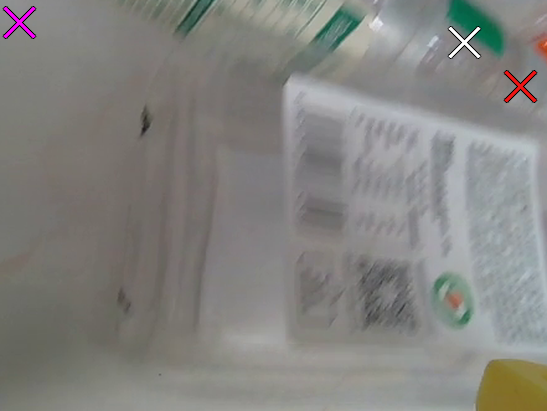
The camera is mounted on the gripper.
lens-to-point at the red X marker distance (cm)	16.2
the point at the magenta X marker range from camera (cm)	13.2
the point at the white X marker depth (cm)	14.7
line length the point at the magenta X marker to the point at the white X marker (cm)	12.9
